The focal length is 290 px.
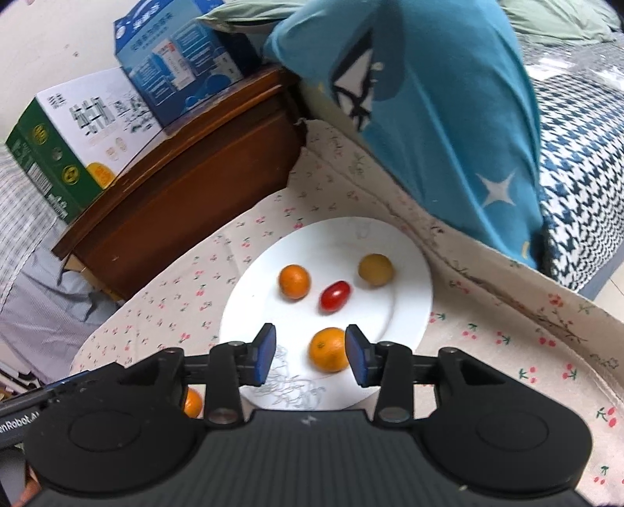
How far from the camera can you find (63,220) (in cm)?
34.3

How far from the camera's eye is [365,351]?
0.334ft

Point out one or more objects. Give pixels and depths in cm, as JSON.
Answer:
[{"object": "red cherry tomato", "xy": [335, 296], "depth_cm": 23.8}, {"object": "tan round fruit", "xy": [375, 269], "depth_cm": 23.6}, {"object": "white plate", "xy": [413, 281], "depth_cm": 22.1}]

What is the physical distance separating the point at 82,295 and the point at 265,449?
29.33 inches

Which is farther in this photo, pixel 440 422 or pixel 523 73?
pixel 523 73

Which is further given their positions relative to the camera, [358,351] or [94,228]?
[94,228]

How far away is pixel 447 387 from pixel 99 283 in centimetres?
74.1

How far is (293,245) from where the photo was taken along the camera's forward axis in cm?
31.8

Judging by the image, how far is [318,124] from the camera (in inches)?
13.06

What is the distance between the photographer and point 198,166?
1.225 ft

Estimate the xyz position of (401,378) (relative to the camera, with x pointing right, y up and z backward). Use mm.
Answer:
(26, -32, -73)

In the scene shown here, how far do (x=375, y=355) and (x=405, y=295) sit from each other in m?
0.131

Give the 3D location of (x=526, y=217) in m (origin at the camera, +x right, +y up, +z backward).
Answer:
(0.136, 0.028, -0.142)

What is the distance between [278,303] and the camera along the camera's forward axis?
0.929 ft

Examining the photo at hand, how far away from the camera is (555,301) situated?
12.0cm

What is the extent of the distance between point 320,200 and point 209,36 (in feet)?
1.272

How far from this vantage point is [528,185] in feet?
0.417

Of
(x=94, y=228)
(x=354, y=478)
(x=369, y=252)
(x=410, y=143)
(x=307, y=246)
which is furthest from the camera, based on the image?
(x=94, y=228)
